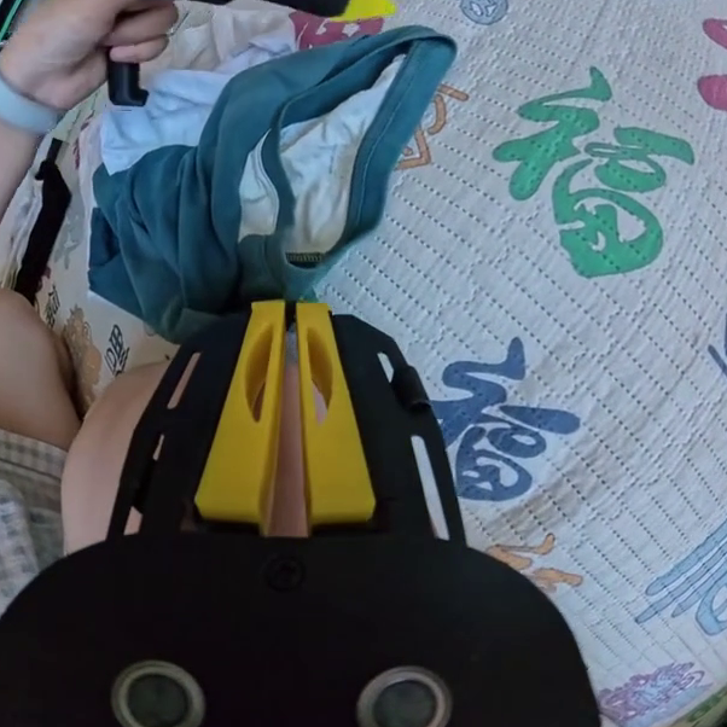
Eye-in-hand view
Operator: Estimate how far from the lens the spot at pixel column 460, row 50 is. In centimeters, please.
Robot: 16.7 cm
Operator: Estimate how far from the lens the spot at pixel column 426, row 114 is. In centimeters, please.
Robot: 18.3 cm
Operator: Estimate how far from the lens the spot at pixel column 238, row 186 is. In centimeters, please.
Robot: 20.5 cm
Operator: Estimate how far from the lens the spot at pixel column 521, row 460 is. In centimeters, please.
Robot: 18.9 cm
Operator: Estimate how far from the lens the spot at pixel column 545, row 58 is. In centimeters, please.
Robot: 14.7 cm
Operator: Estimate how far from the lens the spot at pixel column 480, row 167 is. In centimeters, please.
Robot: 17.4 cm
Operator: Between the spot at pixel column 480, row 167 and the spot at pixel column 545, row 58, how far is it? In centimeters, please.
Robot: 9.7 cm
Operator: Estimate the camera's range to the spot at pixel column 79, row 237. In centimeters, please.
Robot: 42.5 cm
